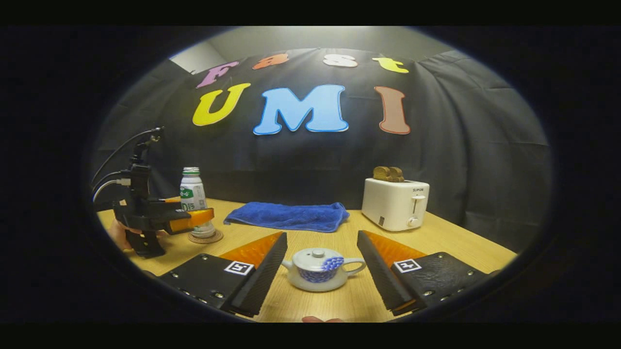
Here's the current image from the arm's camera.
<question>Find the difference in distance from the camera, the blue towel at (288,217) versus the white toaster at (395,203).</question>
<answer>3.1 in</answer>
<question>Estimate depth: the teapot at (320,268).</question>
<answer>5.8 in</answer>
<question>How far into the scene is the point at (366,220), counting from the camera?</question>
<answer>18.3 in</answer>
<question>What is the distance between the camera and the point at (220,123)?</question>
<answer>20.7 in</answer>
<question>What's the depth to the point at (284,132)?</question>
<answer>20.9 in</answer>
<question>Along the viewing direction, how far away is the point at (366,90)?</question>
<answer>19.0 in</answer>
<question>How far from the camera would you say the point at (414,196) is?</question>
<answer>12.5 in</answer>
<question>How far is the point at (334,188) from me, looking through this camera?</question>
<answer>22.4 in</answer>
